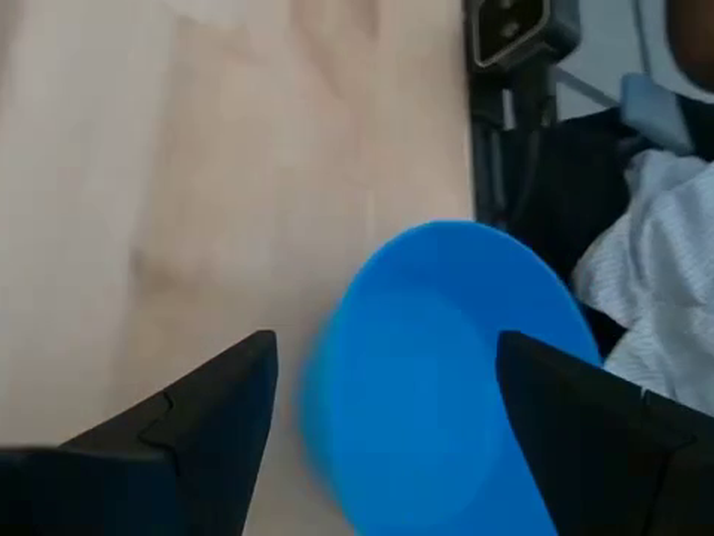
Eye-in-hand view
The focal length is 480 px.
**Question:** What's the camera's distance to the spot at (x=659, y=416) in centimetres?
**Answer:** I'd estimate 7cm.

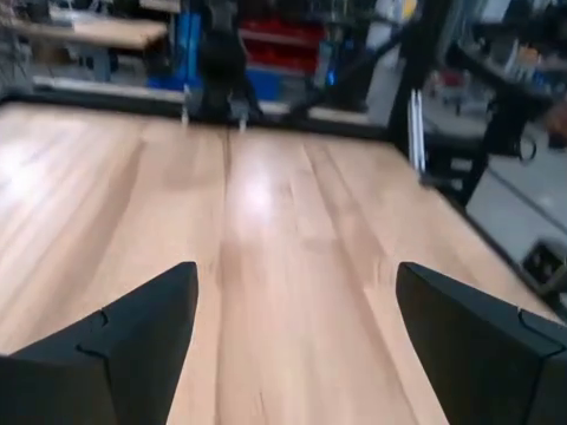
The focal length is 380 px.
**Question:** What's the camera's distance to the spot at (x=46, y=319) in centimetres?
**Answer:** I'd estimate 28cm.

